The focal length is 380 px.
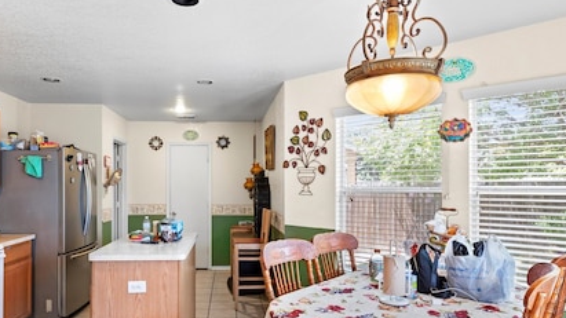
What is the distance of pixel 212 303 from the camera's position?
4.10 meters

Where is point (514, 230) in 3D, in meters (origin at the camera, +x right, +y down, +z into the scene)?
(1.52, 0.49, 2.64)

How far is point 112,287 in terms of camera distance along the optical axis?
2.36 m

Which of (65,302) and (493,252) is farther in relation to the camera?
(65,302)

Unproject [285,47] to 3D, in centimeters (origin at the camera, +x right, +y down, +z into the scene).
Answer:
(0, -82, 288)

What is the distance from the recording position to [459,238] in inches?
84.8

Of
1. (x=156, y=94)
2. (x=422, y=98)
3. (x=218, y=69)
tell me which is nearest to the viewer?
(x=422, y=98)

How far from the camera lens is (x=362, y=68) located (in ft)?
5.34

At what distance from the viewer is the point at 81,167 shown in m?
3.77

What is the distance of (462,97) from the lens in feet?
9.34

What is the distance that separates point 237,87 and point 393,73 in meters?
2.53

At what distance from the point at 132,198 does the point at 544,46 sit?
5.15 meters

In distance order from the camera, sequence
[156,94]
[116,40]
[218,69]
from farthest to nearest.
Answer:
[156,94] > [218,69] > [116,40]

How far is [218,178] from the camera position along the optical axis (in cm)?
582

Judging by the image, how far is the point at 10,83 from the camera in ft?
11.5

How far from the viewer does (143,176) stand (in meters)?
5.67

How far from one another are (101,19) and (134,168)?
371cm

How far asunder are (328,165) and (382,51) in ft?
3.48

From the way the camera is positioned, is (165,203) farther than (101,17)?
Yes

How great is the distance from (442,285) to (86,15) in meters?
2.59

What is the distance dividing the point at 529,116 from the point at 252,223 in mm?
3562

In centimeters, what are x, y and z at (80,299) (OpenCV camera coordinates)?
(-212, 147, 364)

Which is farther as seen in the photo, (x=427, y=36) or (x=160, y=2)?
(x=427, y=36)
